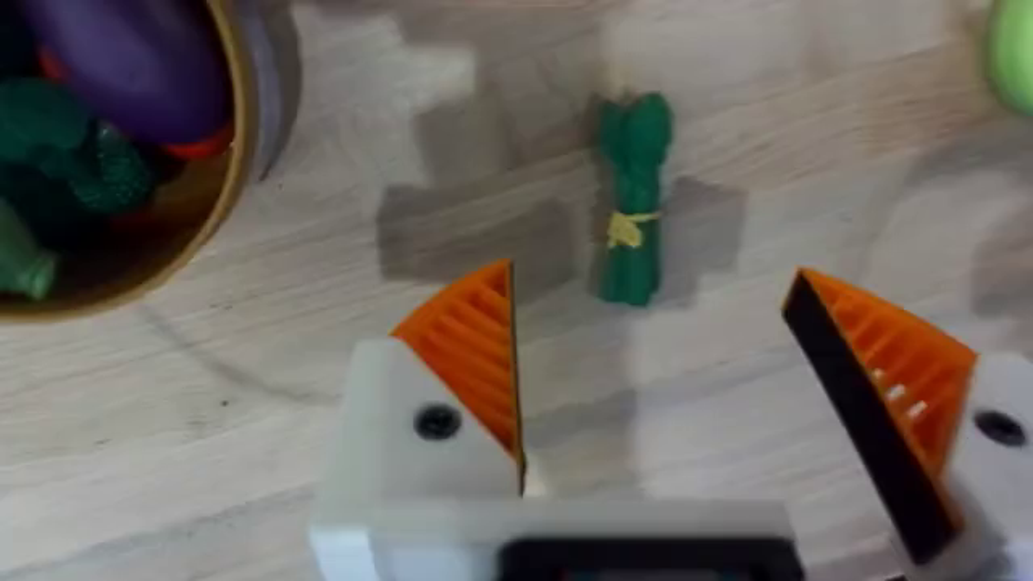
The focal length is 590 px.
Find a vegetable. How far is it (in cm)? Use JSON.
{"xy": [631, 197], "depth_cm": 27.6}
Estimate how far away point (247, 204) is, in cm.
28.0
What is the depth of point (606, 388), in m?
0.32
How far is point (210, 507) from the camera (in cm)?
31.8
